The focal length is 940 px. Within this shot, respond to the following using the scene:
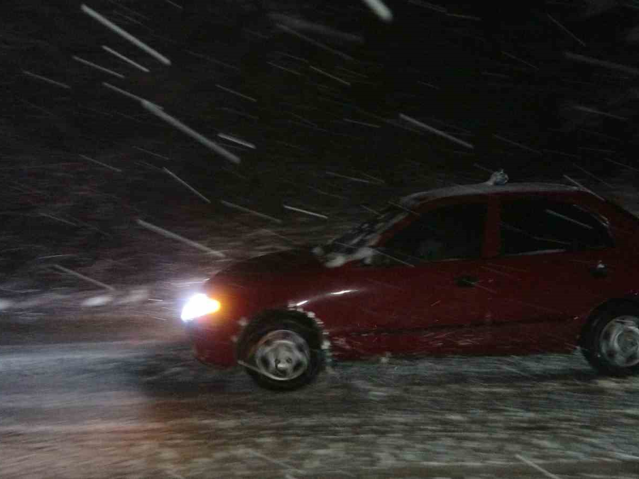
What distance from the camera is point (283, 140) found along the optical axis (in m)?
16.5

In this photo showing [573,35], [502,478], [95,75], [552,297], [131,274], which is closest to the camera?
[502,478]

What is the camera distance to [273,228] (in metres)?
13.5

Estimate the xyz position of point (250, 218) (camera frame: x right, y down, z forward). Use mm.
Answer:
(-1025, -311, 13889)

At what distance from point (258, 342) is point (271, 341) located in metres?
0.10

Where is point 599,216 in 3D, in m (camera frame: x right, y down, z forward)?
(2.16, -0.17, 7.19)

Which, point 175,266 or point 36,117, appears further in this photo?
point 36,117

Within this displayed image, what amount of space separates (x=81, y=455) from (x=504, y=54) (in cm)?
1215

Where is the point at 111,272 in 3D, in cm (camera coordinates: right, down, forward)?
(-262, 41, 1191)

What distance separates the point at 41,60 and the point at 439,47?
746 cm

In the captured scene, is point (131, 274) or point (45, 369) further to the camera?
point (131, 274)

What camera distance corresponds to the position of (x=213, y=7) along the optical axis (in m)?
17.6

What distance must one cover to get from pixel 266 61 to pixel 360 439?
12.8m

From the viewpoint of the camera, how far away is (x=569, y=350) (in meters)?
7.11

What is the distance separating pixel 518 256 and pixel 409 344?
1.06 meters

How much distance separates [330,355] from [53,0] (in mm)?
13397

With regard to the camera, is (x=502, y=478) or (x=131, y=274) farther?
(x=131, y=274)

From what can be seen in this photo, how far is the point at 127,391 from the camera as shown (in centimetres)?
724

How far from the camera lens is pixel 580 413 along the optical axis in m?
6.26

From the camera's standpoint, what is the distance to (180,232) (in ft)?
44.0

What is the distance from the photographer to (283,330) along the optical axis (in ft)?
23.0

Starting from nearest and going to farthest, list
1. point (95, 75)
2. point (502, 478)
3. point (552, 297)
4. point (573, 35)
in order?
point (502, 478)
point (552, 297)
point (573, 35)
point (95, 75)

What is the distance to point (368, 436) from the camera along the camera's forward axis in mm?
5920
